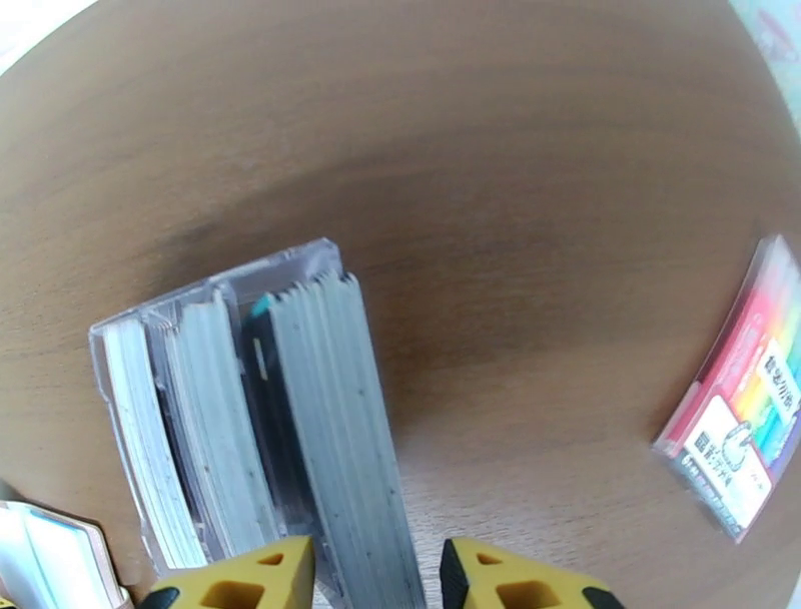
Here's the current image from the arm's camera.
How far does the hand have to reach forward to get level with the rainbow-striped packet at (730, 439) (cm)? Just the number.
5

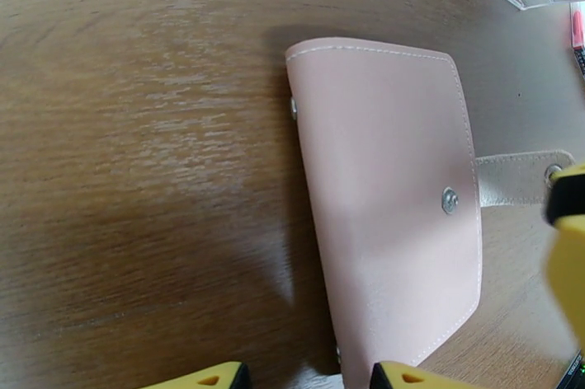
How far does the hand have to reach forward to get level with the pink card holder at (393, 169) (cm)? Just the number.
3

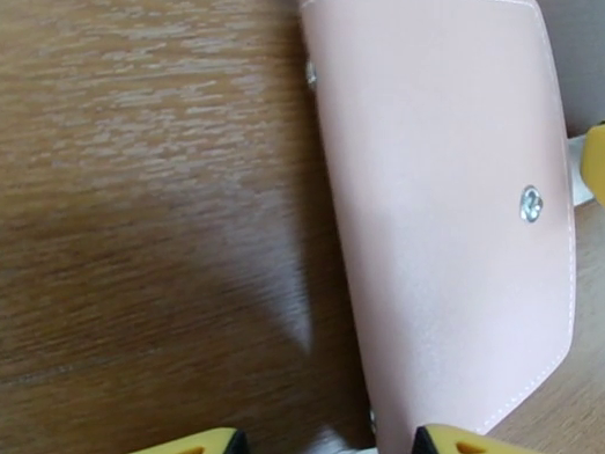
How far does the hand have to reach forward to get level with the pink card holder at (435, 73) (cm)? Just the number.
4

